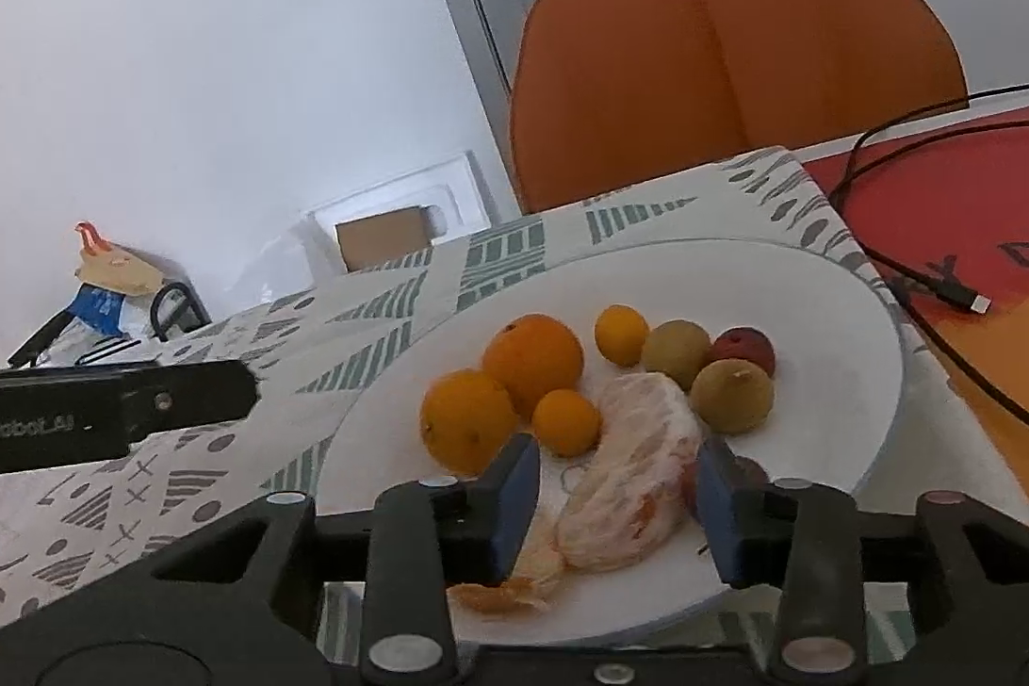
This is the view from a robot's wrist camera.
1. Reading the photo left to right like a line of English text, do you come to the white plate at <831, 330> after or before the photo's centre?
after
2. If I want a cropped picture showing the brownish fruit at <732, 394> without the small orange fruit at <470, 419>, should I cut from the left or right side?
left
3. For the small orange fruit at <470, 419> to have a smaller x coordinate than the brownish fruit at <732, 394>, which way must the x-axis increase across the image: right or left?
right
